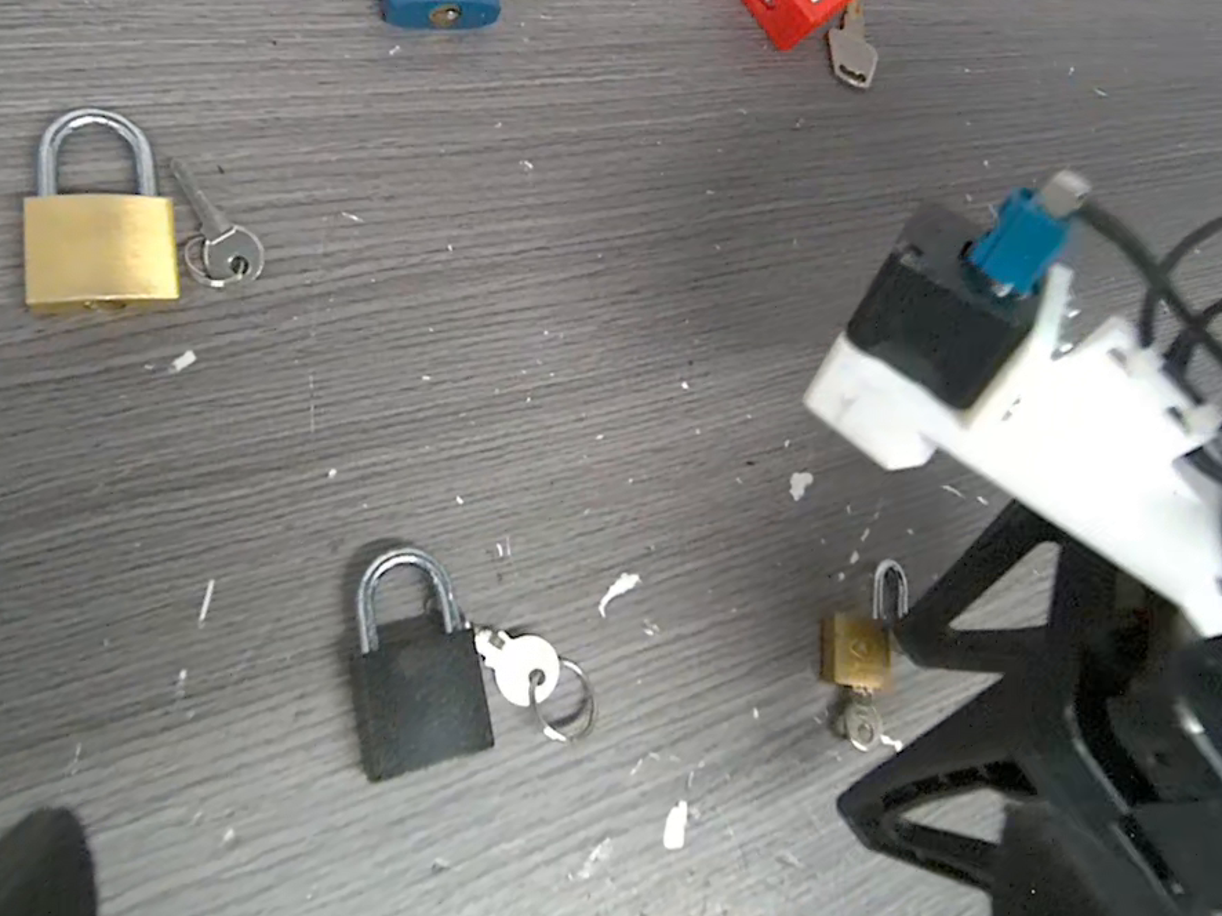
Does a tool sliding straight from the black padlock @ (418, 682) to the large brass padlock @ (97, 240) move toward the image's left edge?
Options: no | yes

yes

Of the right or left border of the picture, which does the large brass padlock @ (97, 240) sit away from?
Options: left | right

right

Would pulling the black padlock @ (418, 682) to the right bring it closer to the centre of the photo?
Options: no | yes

yes

